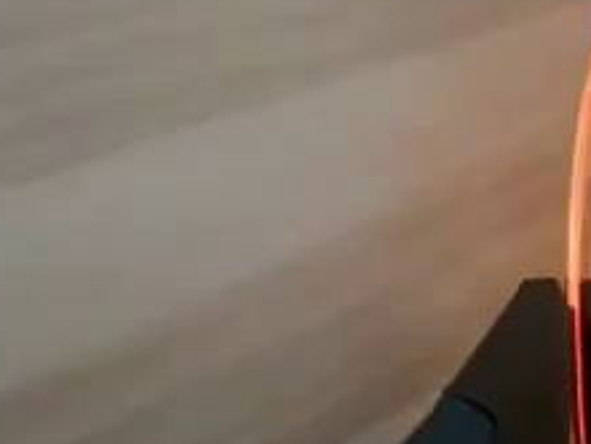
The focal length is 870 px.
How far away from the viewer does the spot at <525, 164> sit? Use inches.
5.1 in.
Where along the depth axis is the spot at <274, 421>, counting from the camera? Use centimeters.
11.3 cm.
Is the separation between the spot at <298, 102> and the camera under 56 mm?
Nope.
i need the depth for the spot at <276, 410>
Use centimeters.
11.3 cm.
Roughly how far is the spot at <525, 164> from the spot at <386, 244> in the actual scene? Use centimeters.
2.6 cm.
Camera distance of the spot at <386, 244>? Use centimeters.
12.1 cm.
